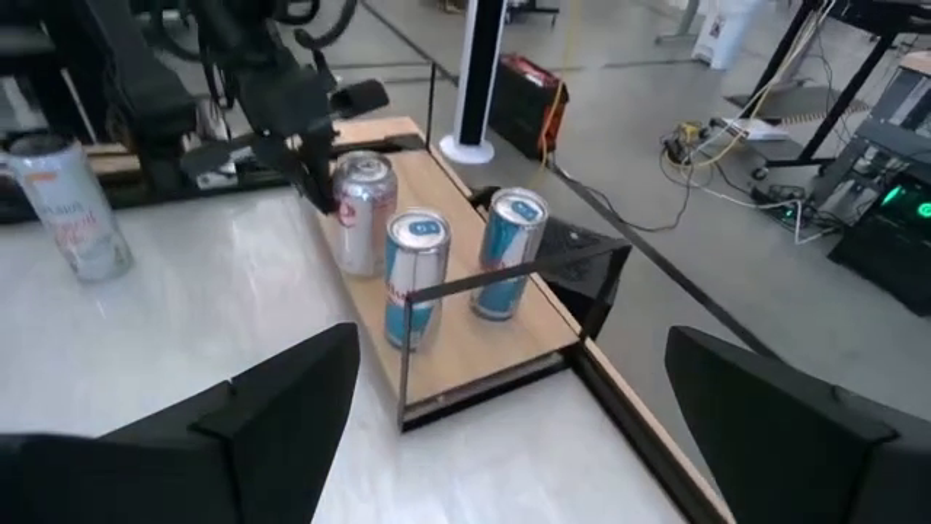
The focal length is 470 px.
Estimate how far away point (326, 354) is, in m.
0.087
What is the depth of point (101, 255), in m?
0.494
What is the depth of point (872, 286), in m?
2.141
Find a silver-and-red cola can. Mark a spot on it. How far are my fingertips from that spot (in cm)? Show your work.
Where the fingertips would meet: pixel (518, 345), depth ≈ 10.9 cm
Silver-and-red cola can: pixel (44, 159), depth ≈ 41.5 cm
Forward = object depth − fingertip depth = 41.5 − 10.9 = 30.6 cm
Right of the fingertips ≈ -39.3 cm
Down from the fingertips ≈ -11.3 cm
Straight-line distance = √(forward² + right² + down²) = √(30.6² + (-39.3)² + (-11.3)²) = 51.1 cm
